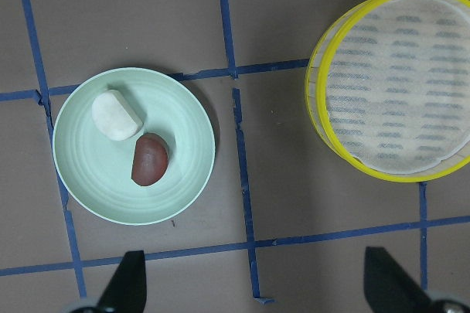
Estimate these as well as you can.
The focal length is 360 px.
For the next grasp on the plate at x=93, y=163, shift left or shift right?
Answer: Left.
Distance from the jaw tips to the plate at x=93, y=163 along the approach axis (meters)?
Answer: About 0.305 m.
